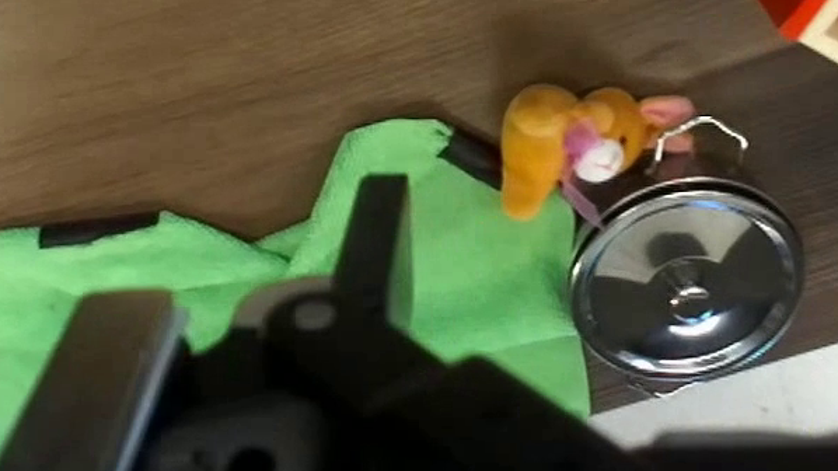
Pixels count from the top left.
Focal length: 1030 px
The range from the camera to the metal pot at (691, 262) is 40.9 cm.
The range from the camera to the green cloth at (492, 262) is 44.1 cm.
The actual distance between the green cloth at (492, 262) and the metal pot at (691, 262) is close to 8.6 cm.
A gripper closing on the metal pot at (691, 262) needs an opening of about 9.2 cm.
